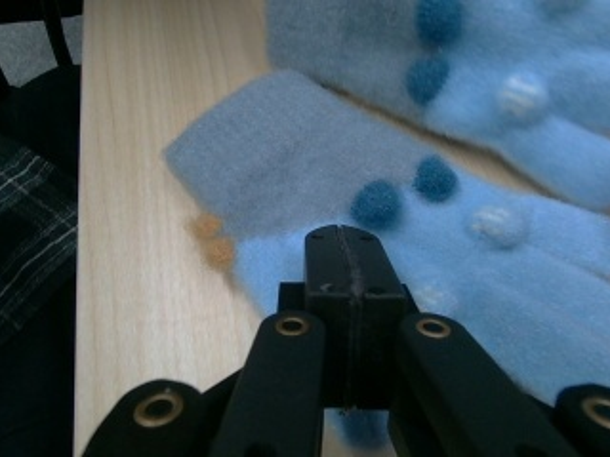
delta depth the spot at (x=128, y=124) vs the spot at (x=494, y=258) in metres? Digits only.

0.040

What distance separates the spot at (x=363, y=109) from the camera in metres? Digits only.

0.156

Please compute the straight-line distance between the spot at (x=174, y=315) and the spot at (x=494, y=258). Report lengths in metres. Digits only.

0.092

